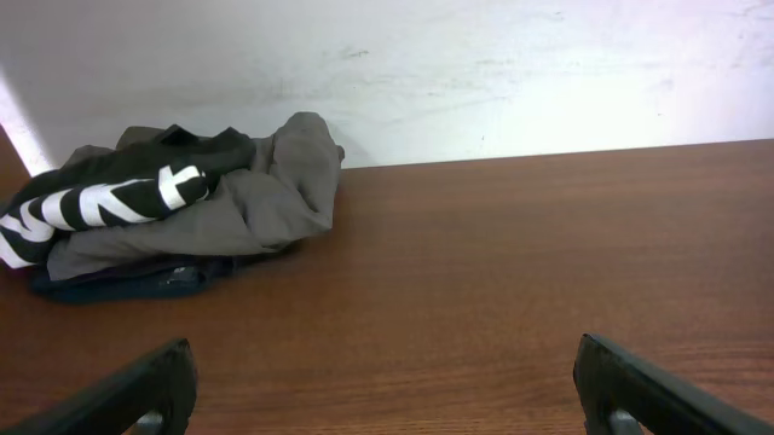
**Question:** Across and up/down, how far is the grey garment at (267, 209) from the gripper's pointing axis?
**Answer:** Left 11.8cm, then down 8.9cm

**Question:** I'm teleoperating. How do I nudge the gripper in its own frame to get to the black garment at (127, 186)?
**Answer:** Left 24.2cm, then down 6.1cm, then forward 26.7cm

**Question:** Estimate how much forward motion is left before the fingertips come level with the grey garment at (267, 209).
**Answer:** 27.8cm

